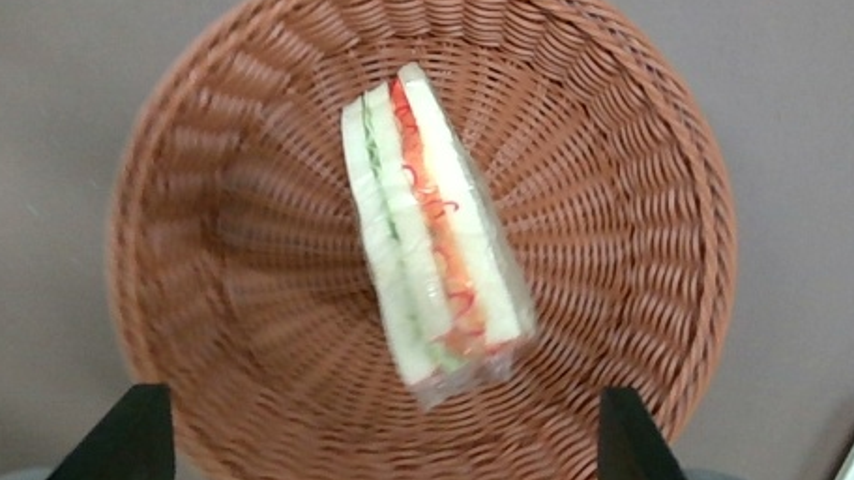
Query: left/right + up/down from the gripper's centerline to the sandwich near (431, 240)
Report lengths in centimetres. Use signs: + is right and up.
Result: (+0.8, +0.2)
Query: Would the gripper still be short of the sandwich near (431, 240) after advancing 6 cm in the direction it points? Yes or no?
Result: yes
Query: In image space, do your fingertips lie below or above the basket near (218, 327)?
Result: below
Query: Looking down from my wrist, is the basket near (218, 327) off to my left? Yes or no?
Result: yes
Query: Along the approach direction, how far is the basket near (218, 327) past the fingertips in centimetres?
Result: 20.4
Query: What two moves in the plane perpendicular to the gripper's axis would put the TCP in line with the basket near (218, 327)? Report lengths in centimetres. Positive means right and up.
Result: (-10.4, -6.6)
